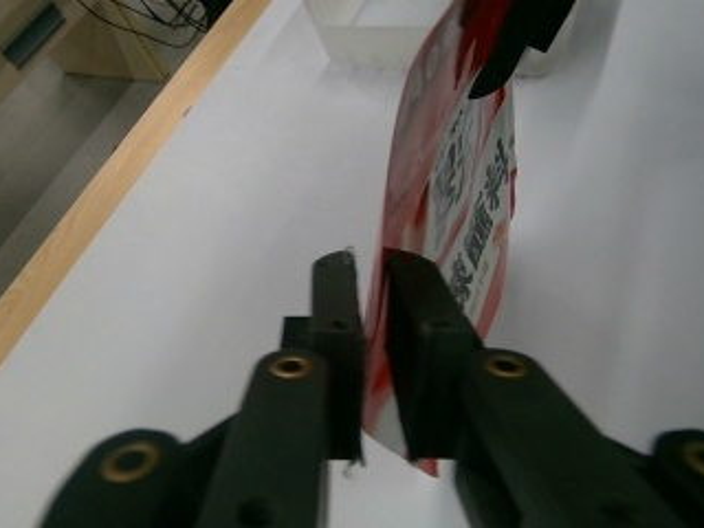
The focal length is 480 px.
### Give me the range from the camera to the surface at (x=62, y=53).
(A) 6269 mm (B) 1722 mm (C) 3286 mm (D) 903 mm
B

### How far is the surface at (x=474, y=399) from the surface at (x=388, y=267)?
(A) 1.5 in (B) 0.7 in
A

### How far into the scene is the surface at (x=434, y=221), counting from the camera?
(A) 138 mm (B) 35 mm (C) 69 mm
A

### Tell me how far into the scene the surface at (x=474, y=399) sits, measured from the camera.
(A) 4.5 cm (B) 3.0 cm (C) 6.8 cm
C

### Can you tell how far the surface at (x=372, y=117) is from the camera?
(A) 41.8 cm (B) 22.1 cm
A

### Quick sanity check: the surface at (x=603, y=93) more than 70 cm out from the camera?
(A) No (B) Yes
A

